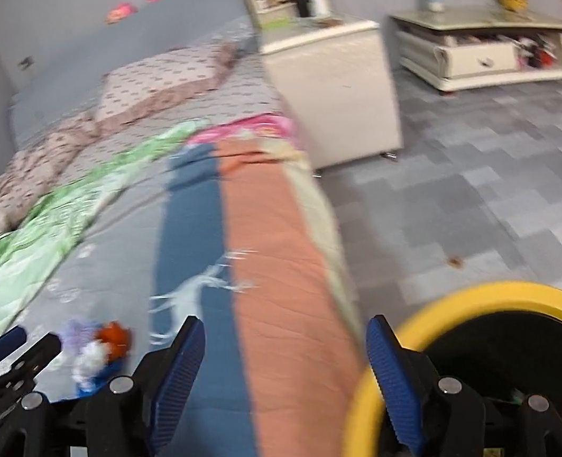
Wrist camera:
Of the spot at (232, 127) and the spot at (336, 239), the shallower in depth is the spot at (336, 239).
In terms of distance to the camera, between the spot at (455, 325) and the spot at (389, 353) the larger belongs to the spot at (455, 325).
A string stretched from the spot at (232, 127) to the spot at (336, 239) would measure 50.4 cm.
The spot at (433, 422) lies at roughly 6.3 cm from the camera.
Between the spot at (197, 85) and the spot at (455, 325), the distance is 148.1 cm.
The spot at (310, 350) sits 30.6 cm from the camera.
